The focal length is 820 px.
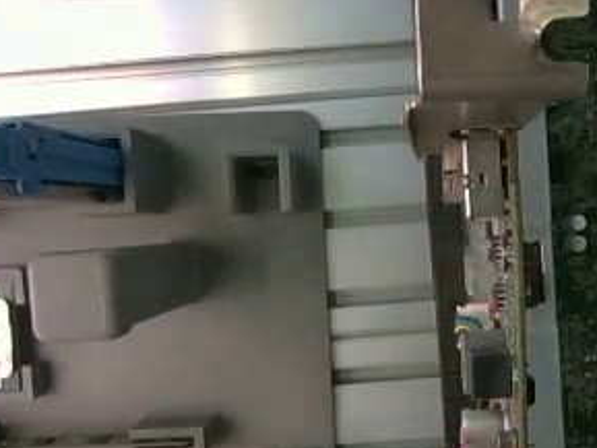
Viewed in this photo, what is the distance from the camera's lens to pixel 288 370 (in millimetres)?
412

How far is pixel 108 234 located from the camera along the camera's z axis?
1.382 ft

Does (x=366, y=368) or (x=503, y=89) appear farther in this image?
(x=366, y=368)

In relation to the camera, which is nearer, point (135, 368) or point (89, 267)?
point (89, 267)

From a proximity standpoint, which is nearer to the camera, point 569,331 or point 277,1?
point 569,331

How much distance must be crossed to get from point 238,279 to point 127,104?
102 mm

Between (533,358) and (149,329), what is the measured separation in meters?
0.236

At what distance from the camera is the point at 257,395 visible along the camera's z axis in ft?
1.358

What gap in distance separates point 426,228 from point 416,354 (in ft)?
0.210

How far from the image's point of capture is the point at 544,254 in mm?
234

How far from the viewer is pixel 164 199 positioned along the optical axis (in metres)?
0.414

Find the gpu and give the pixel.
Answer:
[484, 285]

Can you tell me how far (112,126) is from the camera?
0.422m

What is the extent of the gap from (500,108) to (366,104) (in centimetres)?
27.5

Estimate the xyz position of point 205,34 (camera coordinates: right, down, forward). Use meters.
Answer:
(-0.043, -0.091, 0.419)

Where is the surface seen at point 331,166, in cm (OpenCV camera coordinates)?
(1.7, -2.8, 41.1)

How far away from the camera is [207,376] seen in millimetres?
417

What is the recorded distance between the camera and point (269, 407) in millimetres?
413
